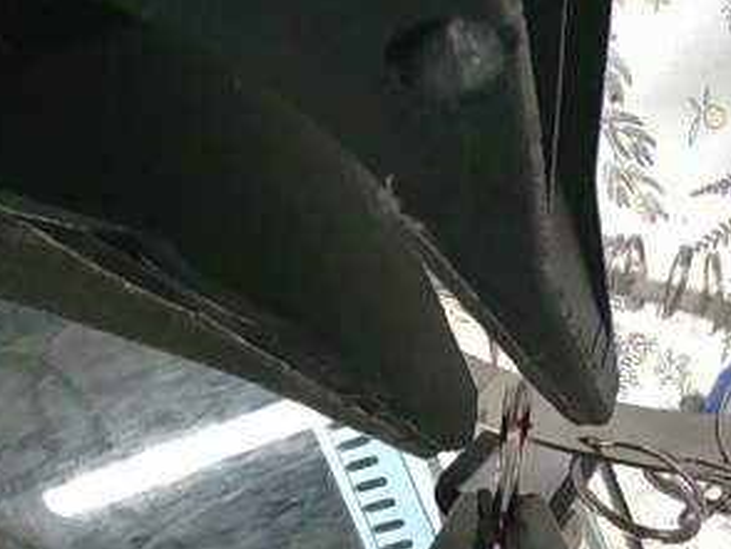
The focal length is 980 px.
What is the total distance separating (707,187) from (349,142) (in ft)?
1.085

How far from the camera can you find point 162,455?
521 millimetres

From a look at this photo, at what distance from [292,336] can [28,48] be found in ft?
0.123

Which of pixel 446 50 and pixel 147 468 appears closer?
pixel 446 50

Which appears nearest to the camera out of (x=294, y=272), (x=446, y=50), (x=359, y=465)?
(x=446, y=50)

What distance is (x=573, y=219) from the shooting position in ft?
0.386

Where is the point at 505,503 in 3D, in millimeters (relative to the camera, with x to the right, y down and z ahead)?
(19, 32, 131)

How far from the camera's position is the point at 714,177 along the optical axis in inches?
14.58

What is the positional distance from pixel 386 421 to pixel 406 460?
0.340m

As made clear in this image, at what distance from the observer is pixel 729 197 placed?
369 mm

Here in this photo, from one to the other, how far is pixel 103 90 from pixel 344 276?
0.039 meters

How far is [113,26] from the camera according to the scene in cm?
9.2

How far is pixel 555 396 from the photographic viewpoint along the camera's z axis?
11.8 cm

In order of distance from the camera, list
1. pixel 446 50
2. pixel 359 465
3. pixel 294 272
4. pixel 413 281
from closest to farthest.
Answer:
1. pixel 446 50
2. pixel 294 272
3. pixel 413 281
4. pixel 359 465

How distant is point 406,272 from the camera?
135 millimetres

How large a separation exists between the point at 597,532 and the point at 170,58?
1.207 feet

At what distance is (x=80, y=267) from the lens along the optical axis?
0.296 ft

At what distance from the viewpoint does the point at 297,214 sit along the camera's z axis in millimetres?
113

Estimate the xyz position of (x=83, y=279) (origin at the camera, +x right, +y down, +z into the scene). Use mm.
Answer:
(-25, 1, 92)

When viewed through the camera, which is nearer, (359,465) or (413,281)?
(413,281)

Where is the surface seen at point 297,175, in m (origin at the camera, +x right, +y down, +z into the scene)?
(-0.007, -0.011, 0.115)

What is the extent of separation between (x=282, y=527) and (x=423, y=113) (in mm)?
451

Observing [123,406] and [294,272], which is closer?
[294,272]
